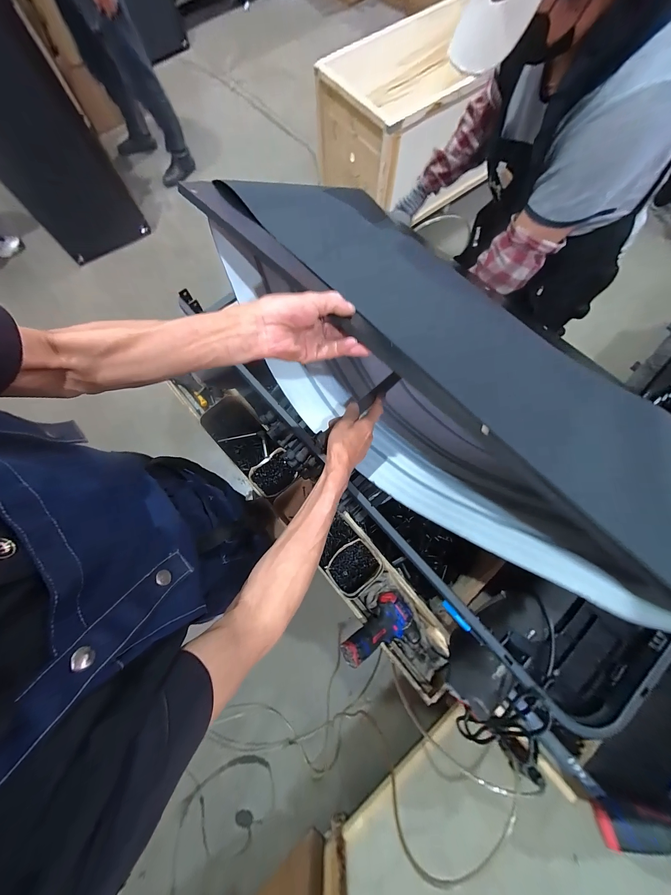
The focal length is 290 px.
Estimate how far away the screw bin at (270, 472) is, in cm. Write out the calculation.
Endpoints: (255, 490), (291, 465)
True span ≈ 11.8 cm
Span in pixels = sqrt((291 - 255)^2 + (490 - 465)^2) = 44 px
Distance from the camera = focal length * true span / span in pixels = 290 * 11.8 / 44 = 77.8 cm
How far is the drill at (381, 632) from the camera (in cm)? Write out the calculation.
Endpoints: (402, 598), (351, 666)
True span ≈ 20.9 cm
Span in pixels = sqrt((402 - 351)^2 + (666 - 598)^2) = 85 px
Distance from the camera = focal length * true span / span in pixels = 290 * 20.9 / 85 = 71.3 cm
